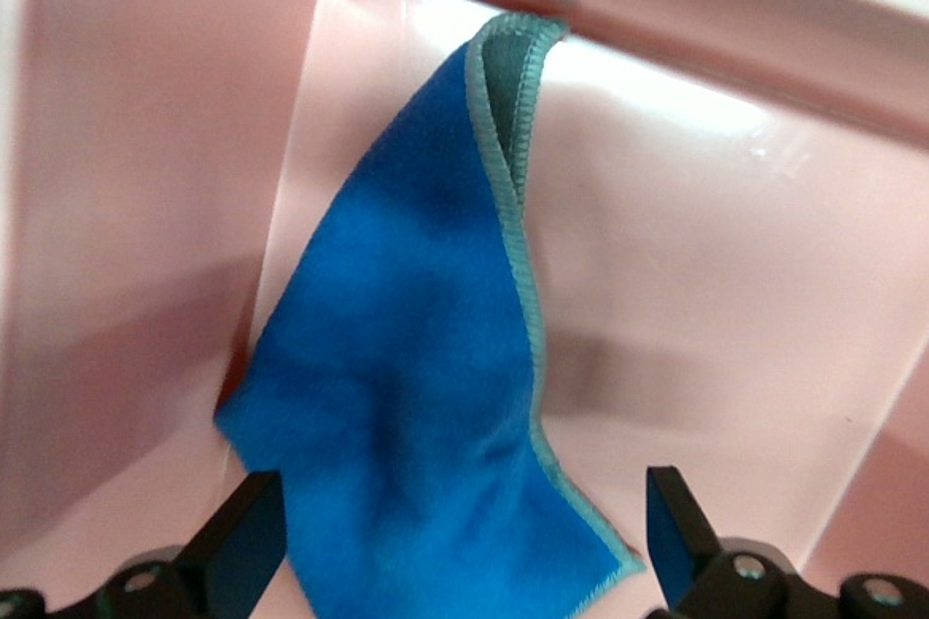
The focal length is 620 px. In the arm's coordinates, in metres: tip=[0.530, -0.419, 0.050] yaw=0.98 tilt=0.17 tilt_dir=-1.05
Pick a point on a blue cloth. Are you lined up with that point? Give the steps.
Blue cloth: at (388, 392)
Spot straight below the gripper: (476, 431)
Gap right in the picture ≈ -0.028 m
Gap up in the picture ≈ 0.008 m
Picture right, in the arm's axes = (cos(yaw), sin(yaw)) = (cos(0.98), sin(0.98)) = (0.557, 0.830)
Picture up, in the arm's axes = (-sin(yaw), cos(yaw)) = (-0.830, 0.557)
Move = gap right * picture right + gap up * picture up = -0.028 * (0.557, 0.830) + 0.008 * (-0.830, 0.557) = (-0.022, -0.019) m
Goal = tip + move = (0.530, -0.419) + (-0.022, -0.019) = (0.508, -0.438) m
Length of the move = sqrt((-0.022)^2 + (-0.019)^2) = 0.029 m
Lined up (within 0.02 m)? 0.029 >= 0.02, so no
